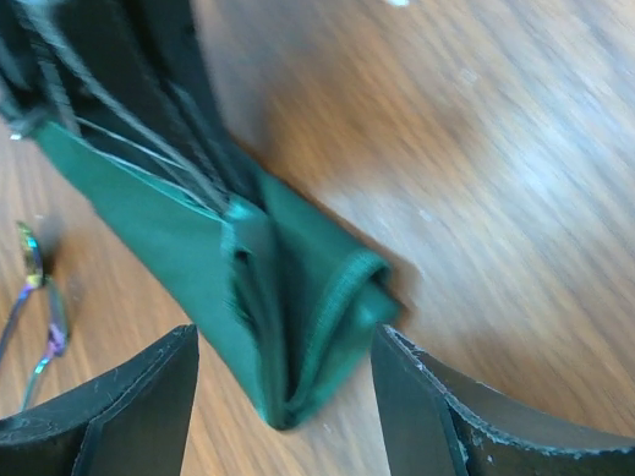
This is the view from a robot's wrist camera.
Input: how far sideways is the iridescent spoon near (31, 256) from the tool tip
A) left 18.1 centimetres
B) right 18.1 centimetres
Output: A)
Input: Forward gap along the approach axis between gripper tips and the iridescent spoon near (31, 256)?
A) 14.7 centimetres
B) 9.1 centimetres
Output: A)
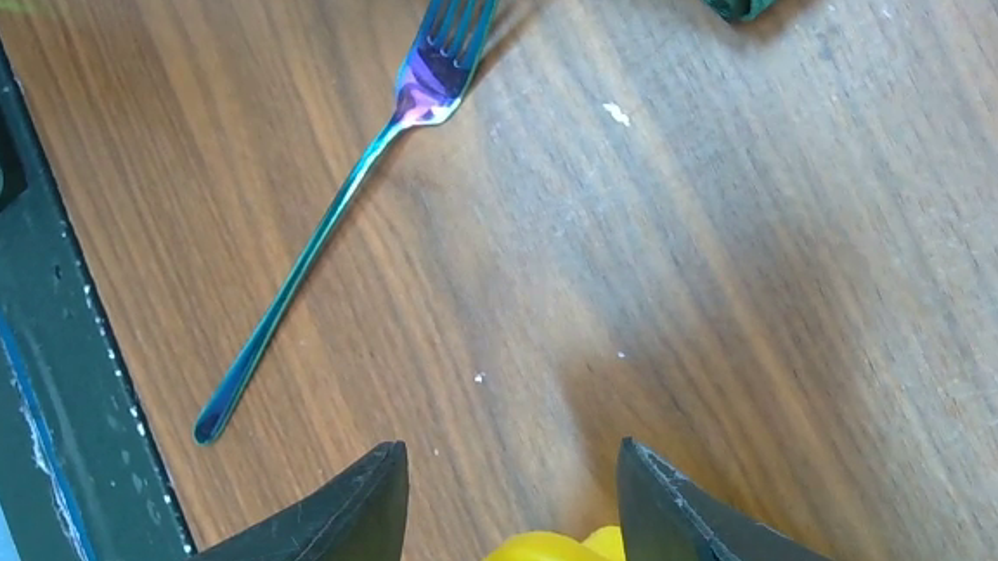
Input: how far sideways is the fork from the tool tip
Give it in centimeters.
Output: left 1.8 centimetres
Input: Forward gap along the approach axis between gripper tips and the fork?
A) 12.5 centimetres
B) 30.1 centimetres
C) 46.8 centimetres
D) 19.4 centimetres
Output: A)
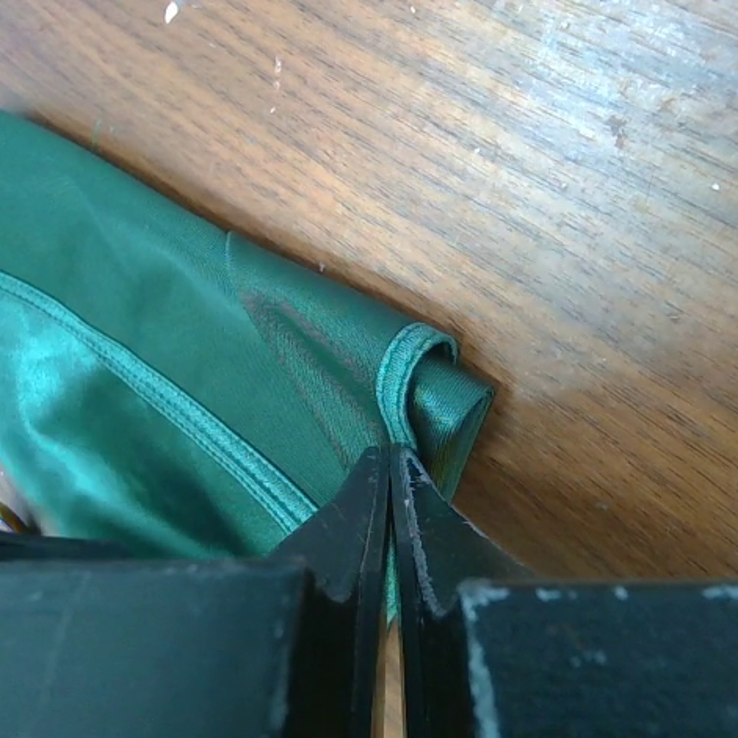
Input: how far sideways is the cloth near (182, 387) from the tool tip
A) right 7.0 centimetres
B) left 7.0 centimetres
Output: B)
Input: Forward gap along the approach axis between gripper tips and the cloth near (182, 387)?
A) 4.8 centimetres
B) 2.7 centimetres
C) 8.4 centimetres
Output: A)
